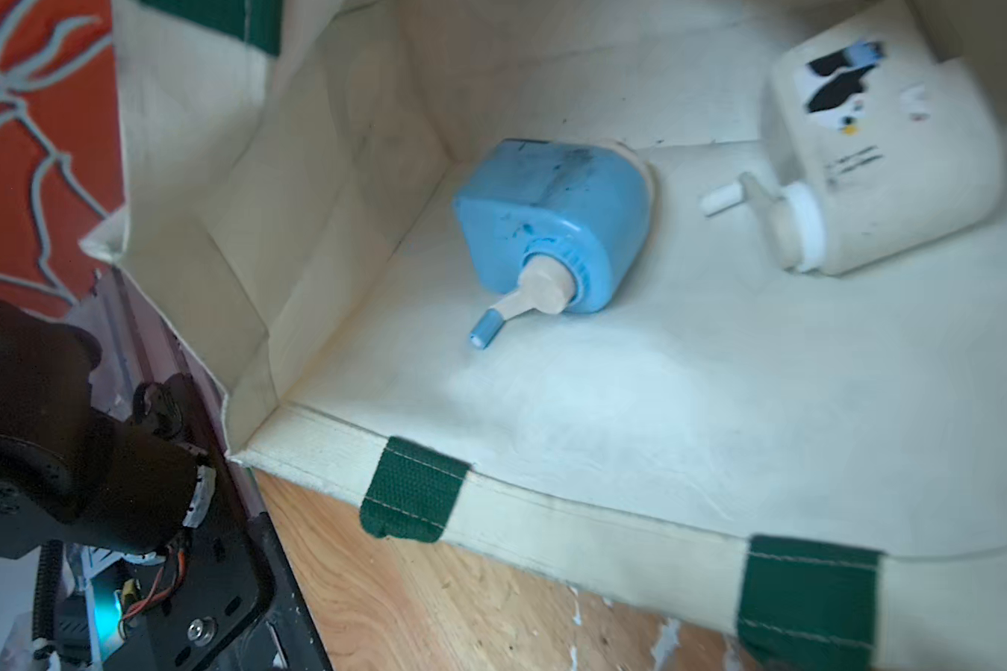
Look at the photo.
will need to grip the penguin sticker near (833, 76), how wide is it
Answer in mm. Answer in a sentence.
That'd be about 25 mm.
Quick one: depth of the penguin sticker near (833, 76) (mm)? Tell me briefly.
194 mm.
